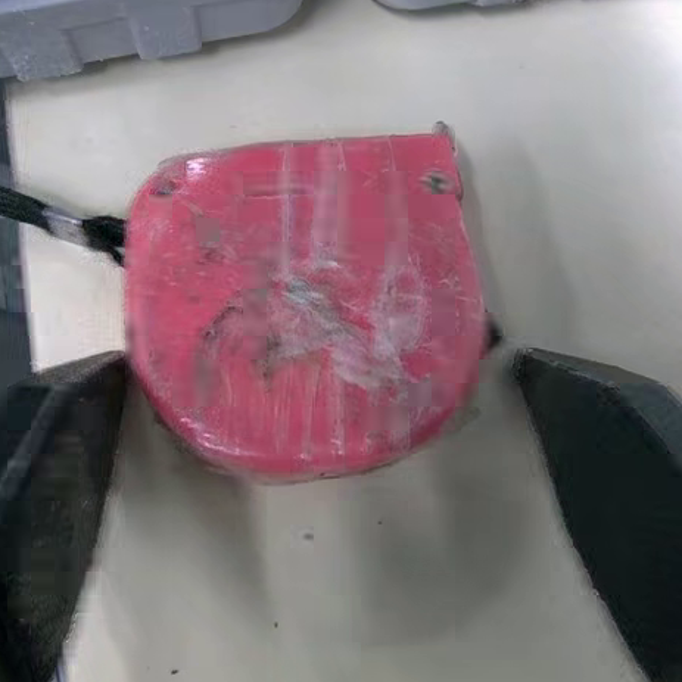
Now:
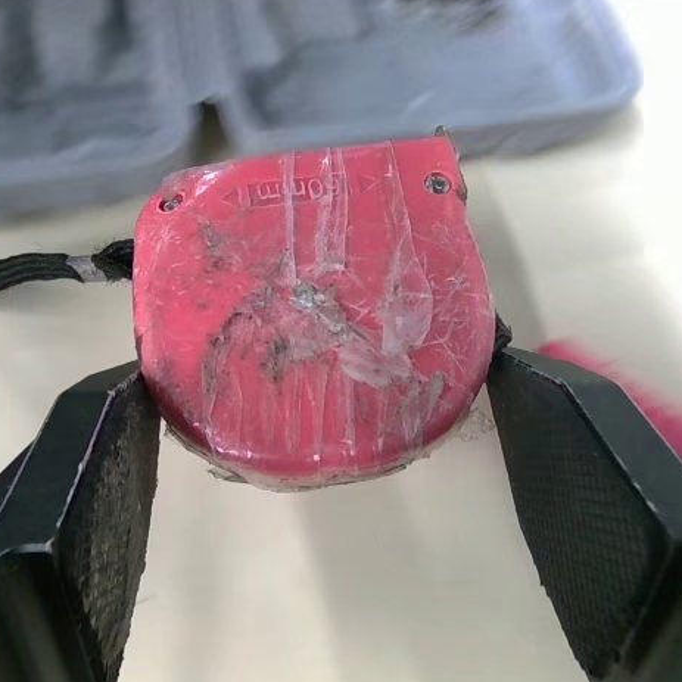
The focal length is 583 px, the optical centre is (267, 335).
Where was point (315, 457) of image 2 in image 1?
moved
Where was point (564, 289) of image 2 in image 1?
out of view
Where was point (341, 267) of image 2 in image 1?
moved
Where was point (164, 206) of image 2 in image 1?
moved
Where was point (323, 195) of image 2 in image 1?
moved
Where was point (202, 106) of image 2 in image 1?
out of view
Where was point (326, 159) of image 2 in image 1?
moved
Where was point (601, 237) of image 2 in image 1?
out of view
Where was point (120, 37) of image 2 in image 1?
out of view
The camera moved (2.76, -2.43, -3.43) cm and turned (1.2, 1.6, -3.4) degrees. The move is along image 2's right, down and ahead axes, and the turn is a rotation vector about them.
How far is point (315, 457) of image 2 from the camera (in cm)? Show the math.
Same point in image 1: it moved, so can't triangulate
Depth ≈ 8.0 cm
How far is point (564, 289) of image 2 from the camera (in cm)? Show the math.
Same point in image 1: out of view, so can't triangulate
Depth ≈ 14.8 cm
